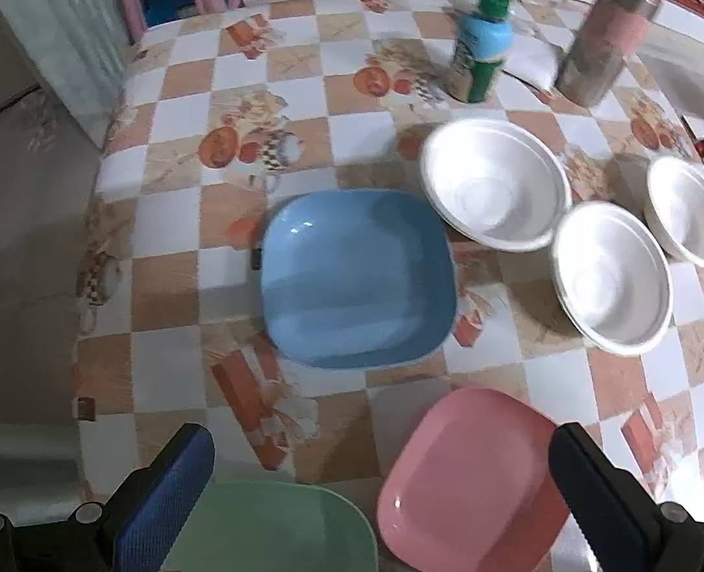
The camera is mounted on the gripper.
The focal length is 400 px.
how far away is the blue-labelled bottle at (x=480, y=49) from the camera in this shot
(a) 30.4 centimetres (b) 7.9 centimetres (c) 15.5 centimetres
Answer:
a
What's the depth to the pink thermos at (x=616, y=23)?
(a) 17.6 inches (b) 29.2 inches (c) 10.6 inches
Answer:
c
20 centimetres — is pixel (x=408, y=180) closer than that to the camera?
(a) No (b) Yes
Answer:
a
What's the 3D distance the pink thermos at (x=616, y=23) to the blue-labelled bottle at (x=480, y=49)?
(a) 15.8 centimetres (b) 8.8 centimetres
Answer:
a
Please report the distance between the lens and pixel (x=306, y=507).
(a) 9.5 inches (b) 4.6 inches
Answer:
a
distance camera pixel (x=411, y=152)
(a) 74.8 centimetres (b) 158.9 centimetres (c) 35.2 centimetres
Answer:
c
